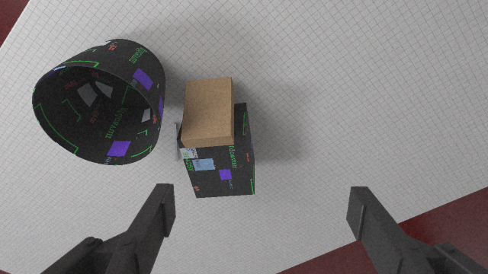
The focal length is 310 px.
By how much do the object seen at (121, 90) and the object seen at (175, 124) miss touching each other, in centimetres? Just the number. 4.0
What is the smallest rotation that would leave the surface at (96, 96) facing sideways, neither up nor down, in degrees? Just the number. 11
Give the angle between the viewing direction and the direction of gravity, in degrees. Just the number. 39
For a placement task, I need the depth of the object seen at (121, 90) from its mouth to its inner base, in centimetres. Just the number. 9.7
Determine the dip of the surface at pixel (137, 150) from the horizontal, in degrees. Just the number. 84
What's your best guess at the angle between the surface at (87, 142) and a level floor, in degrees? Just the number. 83
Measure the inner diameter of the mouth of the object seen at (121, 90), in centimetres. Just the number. 12.2
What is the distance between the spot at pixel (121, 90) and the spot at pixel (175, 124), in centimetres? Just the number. 8.2
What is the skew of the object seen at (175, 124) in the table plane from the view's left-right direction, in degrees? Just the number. 84
